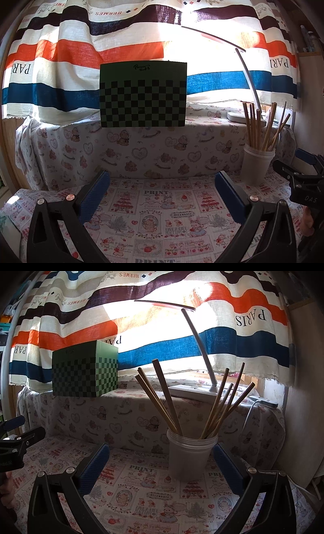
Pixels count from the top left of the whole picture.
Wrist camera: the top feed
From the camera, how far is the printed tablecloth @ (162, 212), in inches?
7.9 inches
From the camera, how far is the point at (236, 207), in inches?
2.4 inches
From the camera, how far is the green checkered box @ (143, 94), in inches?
8.9 inches
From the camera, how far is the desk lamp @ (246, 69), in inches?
10.8 inches
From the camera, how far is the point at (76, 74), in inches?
9.4 inches
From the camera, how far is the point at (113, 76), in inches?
8.2 inches
